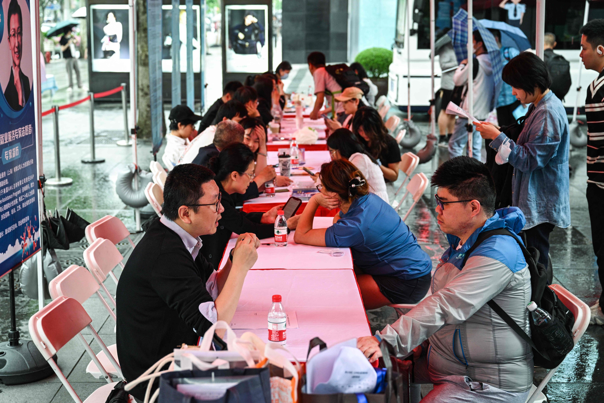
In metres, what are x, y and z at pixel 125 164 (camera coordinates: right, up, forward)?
(-2.59, 0.54, 8.76)

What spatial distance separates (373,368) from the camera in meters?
1.61

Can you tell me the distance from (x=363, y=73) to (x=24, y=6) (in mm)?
7259

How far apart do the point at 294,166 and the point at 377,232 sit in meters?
2.50

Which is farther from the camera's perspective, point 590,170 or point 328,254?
point 590,170

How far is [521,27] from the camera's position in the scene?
1140 centimetres

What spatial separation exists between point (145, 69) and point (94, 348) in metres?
7.45

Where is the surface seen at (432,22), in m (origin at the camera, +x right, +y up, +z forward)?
(1.67, 2.28, 7.58)

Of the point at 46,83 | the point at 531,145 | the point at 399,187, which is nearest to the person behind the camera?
the point at 531,145

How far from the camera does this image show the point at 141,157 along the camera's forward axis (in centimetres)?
932

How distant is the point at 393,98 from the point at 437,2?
7.78 feet

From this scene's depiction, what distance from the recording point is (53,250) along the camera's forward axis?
3.71 metres

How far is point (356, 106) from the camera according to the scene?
6906 millimetres

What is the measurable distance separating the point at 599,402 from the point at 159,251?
8.03 ft

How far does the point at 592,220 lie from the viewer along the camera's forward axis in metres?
4.02

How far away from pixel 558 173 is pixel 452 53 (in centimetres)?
727

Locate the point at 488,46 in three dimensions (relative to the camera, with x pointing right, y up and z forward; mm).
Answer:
(2413, 2006, 7699)

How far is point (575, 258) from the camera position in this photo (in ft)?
17.0

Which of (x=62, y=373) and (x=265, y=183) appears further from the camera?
(x=265, y=183)

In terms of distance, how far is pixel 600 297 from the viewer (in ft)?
12.9

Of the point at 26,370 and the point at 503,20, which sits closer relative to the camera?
the point at 26,370

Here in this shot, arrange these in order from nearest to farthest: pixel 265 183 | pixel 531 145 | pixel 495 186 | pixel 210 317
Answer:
pixel 210 317
pixel 495 186
pixel 531 145
pixel 265 183

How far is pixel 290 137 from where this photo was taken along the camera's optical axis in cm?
731
